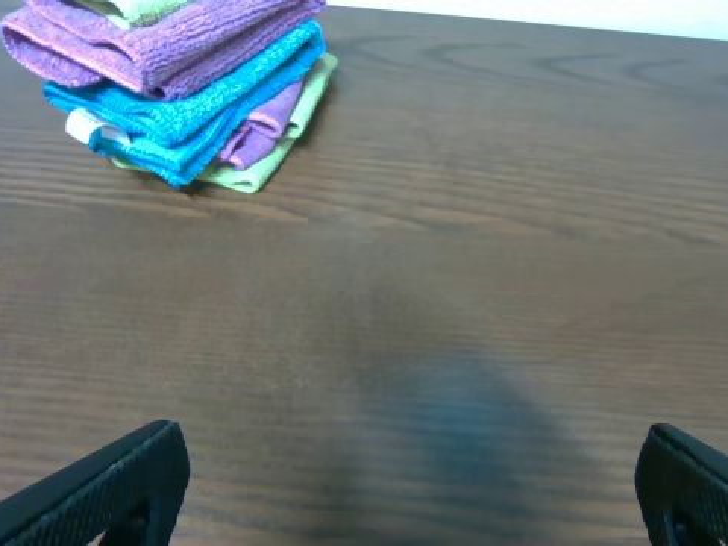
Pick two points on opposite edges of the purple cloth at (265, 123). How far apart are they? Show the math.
True span ≈ 2.3 cm
Edge pixels: (251, 112), (280, 136)
Span in pixels = √((280 - 251)² + (136 - 112)²) = 38 px
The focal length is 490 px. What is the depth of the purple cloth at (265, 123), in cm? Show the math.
Distance from the camera = focal length × true span / span in pixels = 490 × 2.3 / 38 = 29.7 cm
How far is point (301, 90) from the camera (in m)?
0.35
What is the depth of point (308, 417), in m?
0.23
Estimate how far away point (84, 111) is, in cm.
26.2
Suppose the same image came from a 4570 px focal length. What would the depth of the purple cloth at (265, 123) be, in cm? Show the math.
Distance from the camera = focal length × true span / span in pixels = 4570 × 2.3 / 38 = 276.6 cm
